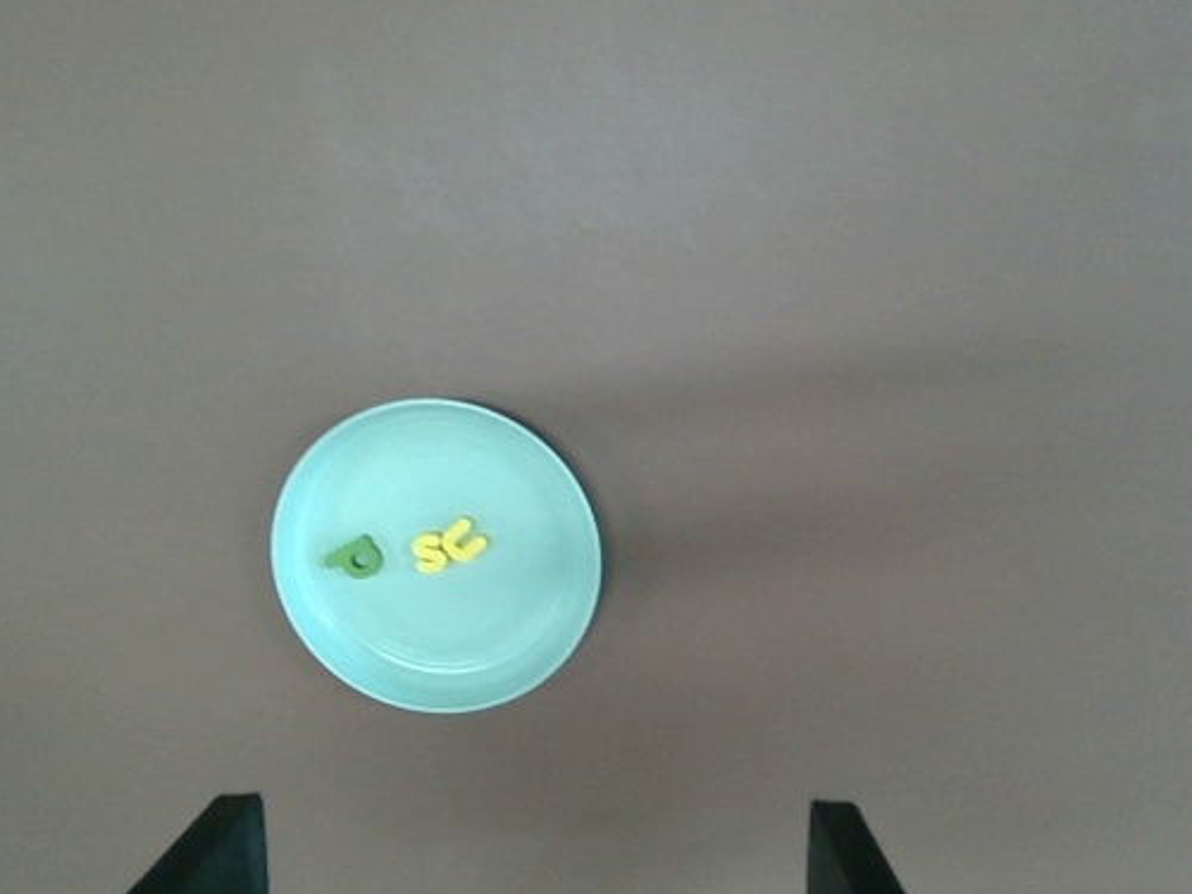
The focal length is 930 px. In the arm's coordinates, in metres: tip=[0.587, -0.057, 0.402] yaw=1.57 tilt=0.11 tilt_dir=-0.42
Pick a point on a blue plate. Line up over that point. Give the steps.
Blue plate: at (435, 530)
Spot straight below the gripper: (611, 444)
Error right in the picture ≈ -0.110 m
Error up in the picture ≈ -0.054 m
Picture right, in the arm's axes = (cos(yaw), sin(yaw)) = (cos(1.57), sin(1.57)) = (0.001, 1.000)
Picture up, in the arm's axes = (-sin(yaw), cos(yaw)) = (-1.000, 0.001)
Move = error right × picture right + error up × picture up = -0.110 × (0.001, 1.000) + (-0.054) × (-1.000, 0.001) = (0.054, -0.110) m
Goal = tip + move = (0.587, -0.057) + (0.054, -0.110) = (0.641, -0.167) m
Length of the move = √(0.054² + (-0.110)²) = 0.123 m
Already lined up (within 0.02 m)? 0.123 ≥ 0.02, so no
